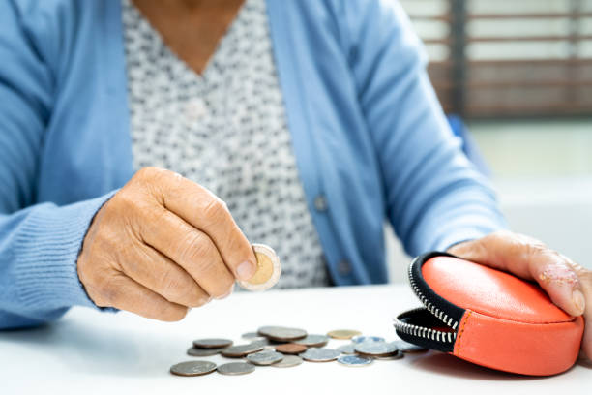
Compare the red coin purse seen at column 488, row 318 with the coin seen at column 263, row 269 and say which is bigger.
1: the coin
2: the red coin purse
2

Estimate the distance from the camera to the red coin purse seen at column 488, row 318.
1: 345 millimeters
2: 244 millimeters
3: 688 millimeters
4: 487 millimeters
4

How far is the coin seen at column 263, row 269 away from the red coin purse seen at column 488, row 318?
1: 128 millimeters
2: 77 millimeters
1

